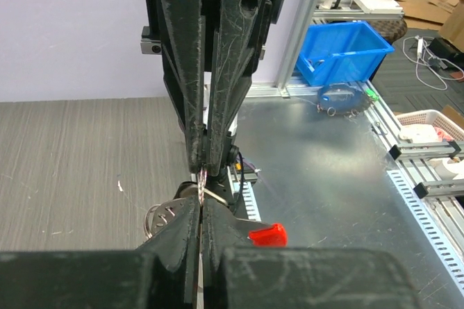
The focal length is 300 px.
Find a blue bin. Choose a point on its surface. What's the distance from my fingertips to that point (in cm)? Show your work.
Where the fingertips would meet: pixel (199, 201), depth ≈ 14.9 cm
Blue bin: pixel (326, 64), depth ≈ 82.3 cm
Ahead = object depth − fingertip depth = 82.3 − 14.9 = 67.4 cm
Right of the fingertips ≈ 33.9 cm
Down from the fingertips ≈ -29.6 cm
Straight-line distance = √(ahead² + right² + down²) = √(67.4² + 33.9² + (-29.6)²) = 81.0 cm
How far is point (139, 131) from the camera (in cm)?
73.3
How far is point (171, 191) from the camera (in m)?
0.635
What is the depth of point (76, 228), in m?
0.568
